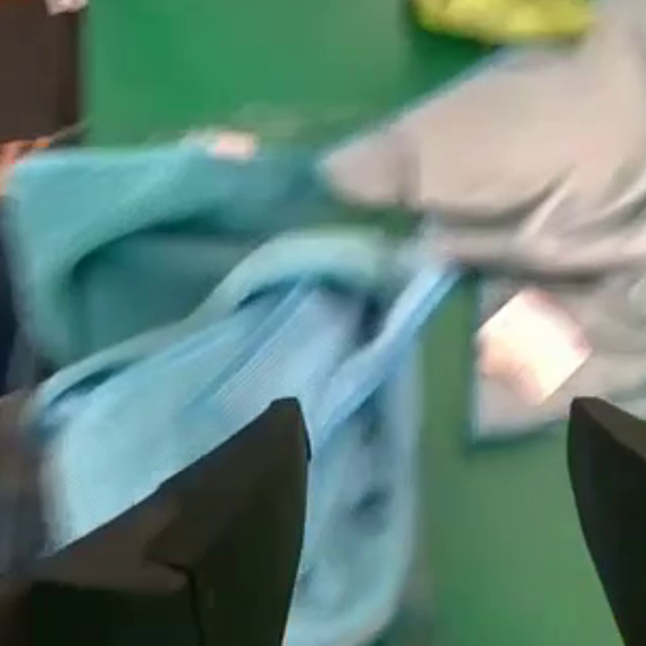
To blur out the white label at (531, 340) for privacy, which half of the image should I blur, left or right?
right
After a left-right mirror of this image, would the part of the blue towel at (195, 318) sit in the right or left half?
right
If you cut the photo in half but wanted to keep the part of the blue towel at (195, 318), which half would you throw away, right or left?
right
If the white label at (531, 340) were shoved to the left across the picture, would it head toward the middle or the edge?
the middle
